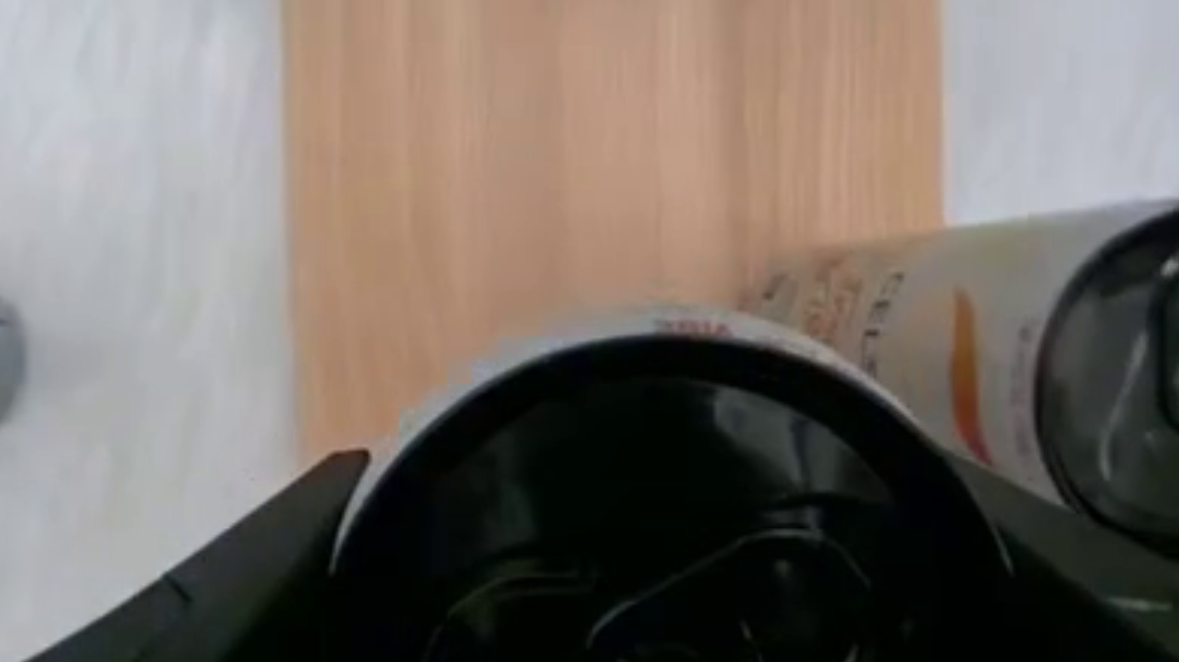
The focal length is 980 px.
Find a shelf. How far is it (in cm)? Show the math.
Position in the image: (606, 137)
Edge pixels: (289, 130), (942, 121)
Span in the image = sqrt((942 - 289)**2 + (130 - 121)**2) = 653 px
Actual span ~ 19.9 cm
Depth = focal length * actual span / span in the image = 980 * 19.9 / 653 = 29.9 cm
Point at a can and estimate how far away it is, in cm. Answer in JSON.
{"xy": [636, 621], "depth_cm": 7.7}
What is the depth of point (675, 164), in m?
0.297
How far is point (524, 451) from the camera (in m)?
0.078
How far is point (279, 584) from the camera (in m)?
0.073
